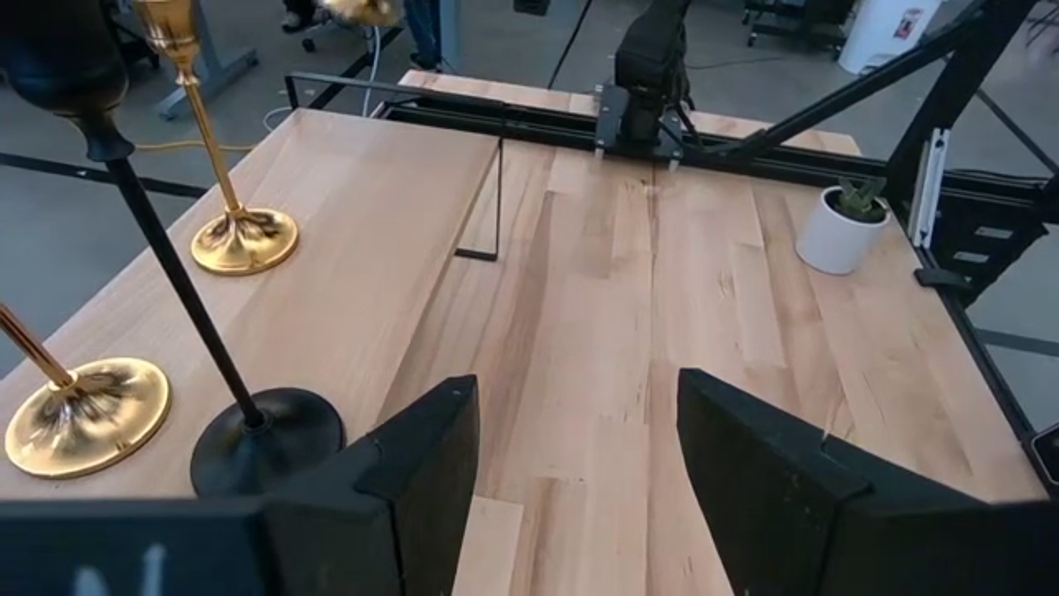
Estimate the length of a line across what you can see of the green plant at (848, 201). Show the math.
Actual size ≈ 4.7 cm
Edges: (833, 201), (877, 201)
Size in pixels = 877 - 833 = 44 px
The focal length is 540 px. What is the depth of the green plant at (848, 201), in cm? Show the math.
Distance from the camera = focal length · actual size / size in pixels = 540 · 4.7 / 44 = 57.7 cm
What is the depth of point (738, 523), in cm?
8.1
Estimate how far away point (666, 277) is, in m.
0.602
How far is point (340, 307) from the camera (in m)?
0.334
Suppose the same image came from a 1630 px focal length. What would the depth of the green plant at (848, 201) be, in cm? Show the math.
Distance from the camera = focal length · actual size / size in pixels = 1630 · 4.7 / 44 = 174.1 cm
